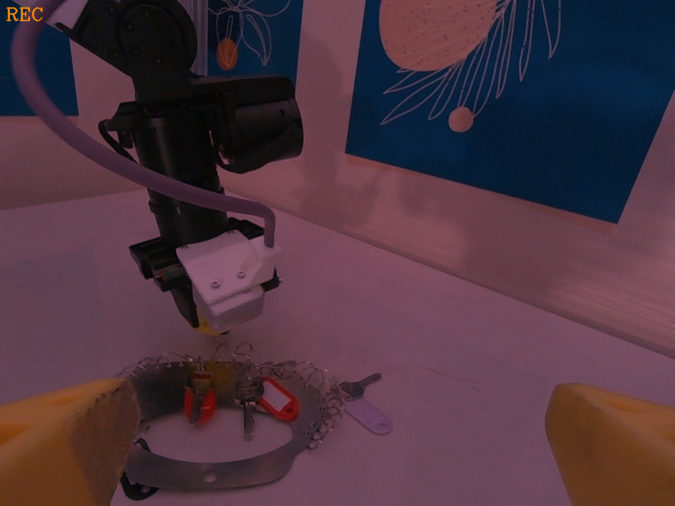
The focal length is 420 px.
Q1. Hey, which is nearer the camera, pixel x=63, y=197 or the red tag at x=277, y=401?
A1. The red tag at x=277, y=401

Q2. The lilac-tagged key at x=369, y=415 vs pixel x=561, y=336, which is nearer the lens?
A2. The lilac-tagged key at x=369, y=415

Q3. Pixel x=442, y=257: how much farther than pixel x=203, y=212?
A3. 35.1cm

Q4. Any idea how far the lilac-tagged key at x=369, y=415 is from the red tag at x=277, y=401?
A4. 7.6cm

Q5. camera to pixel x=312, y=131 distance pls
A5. 74.4cm

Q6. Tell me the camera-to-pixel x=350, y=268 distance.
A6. 59.7cm

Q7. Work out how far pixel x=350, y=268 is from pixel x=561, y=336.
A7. 28.1cm

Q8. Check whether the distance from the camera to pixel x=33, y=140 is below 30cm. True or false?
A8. False

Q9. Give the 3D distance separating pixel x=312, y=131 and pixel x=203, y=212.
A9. 48.0cm

